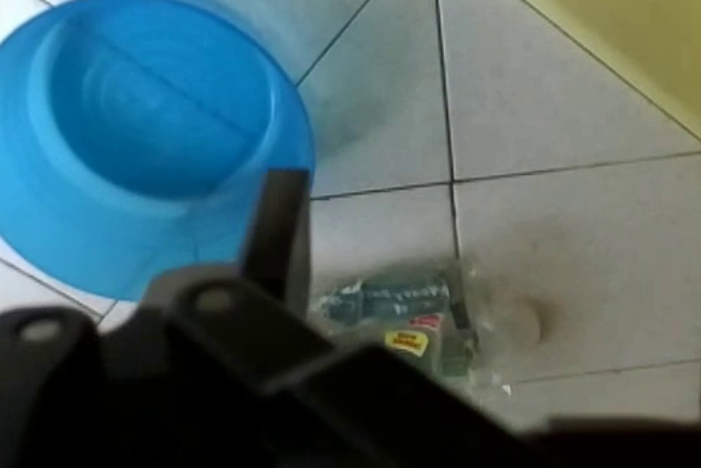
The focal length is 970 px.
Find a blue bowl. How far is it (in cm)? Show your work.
Position in the image: (135, 116)
Edges: (18, 252), (240, 30)
Span in the image = √((240 - 18)² + (252 - 30)²) = 314 px
Real span ≈ 11.9 cm
Depth = focal length · real span / span in the image = 970 · 11.9 / 314 = 36.8 cm
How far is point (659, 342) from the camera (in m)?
0.435
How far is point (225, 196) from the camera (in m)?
0.381
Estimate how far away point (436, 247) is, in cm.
40.7
